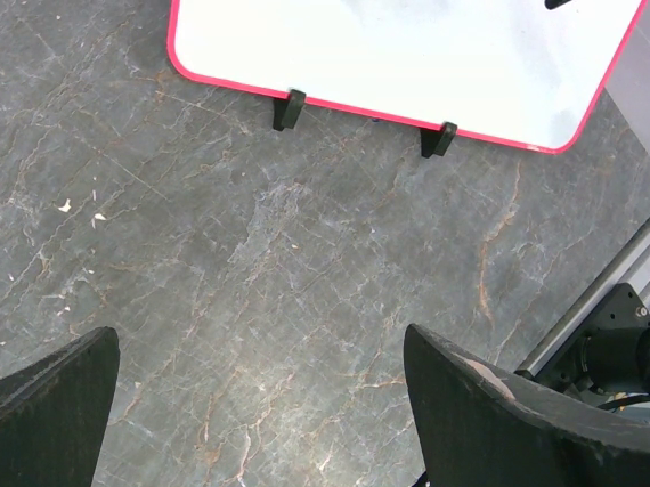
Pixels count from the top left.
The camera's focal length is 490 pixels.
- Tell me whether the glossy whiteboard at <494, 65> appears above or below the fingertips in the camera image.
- In the camera image, the glossy whiteboard at <494, 65> is above the fingertips.
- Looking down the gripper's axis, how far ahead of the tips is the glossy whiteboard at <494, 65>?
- 34.6 cm ahead.
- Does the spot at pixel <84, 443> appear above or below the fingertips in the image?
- The spot at pixel <84, 443> appears below the fingertips in the image.
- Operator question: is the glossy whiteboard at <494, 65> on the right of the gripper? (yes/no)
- yes
